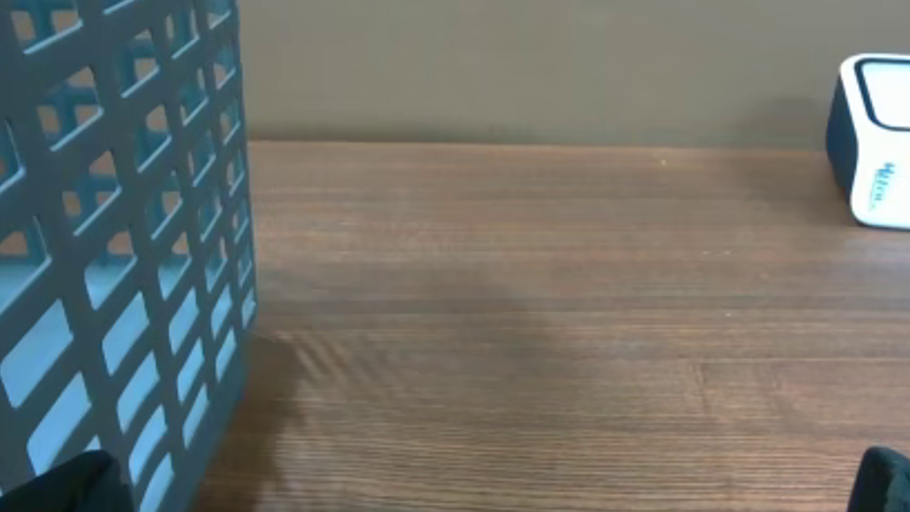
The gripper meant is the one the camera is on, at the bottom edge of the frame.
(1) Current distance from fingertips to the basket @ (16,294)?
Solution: 119 mm
